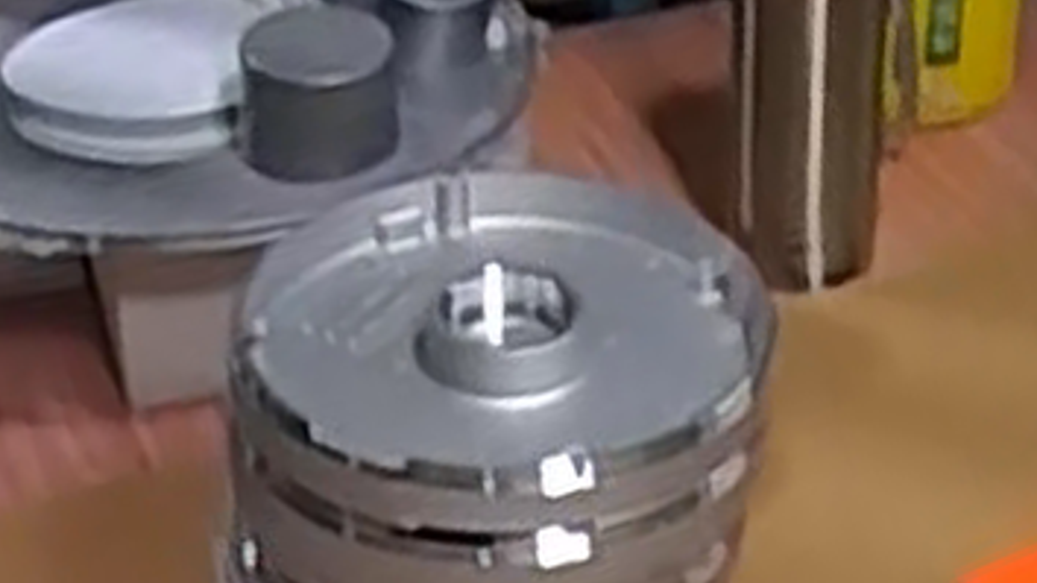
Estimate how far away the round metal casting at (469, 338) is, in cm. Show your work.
Opposite edges: (243, 297), (765, 379)
True size ≈ 13.8 cm
Size in the image = √((765 − 243)² + (379 − 297)²) = 528 px
Focal length ≈ 2210 px
Distance from the camera = focal length × true size ÷ size in the image = 2210 × 13.8 ÷ 528 = 57.8 cm
